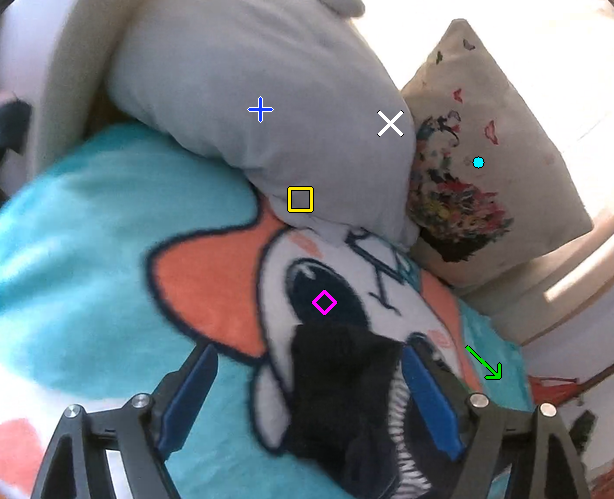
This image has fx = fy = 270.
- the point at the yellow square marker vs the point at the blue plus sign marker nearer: The point at the blue plus sign marker.
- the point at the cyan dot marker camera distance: 0.260 metres.
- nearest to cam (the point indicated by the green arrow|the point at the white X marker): The point at the white X marker.
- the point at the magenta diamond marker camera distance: 0.245 metres.
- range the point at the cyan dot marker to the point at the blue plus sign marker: 0.248 metres.
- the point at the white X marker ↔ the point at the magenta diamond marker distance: 0.189 metres.
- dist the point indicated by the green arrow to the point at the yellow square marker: 0.572 metres.
